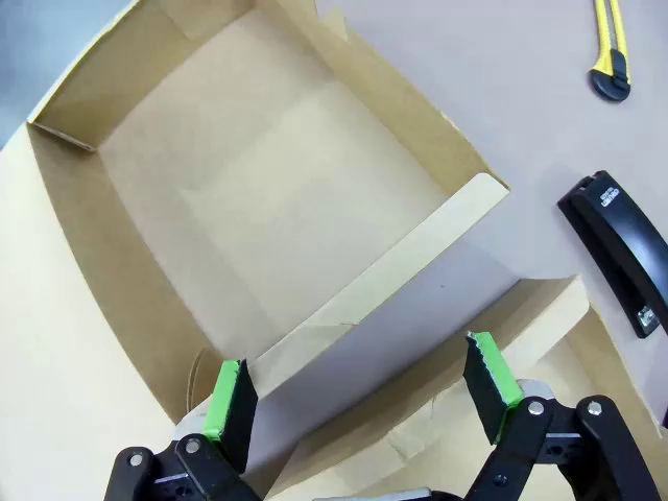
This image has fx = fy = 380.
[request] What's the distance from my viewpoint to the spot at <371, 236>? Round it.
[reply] 23 centimetres
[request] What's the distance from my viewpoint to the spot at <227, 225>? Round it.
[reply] 25 centimetres
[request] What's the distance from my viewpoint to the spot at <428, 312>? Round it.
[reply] 23 centimetres
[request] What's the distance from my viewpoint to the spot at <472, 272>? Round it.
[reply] 23 centimetres
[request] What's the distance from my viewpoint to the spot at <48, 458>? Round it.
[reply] 26 centimetres
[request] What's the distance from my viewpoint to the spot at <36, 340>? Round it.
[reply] 16 centimetres
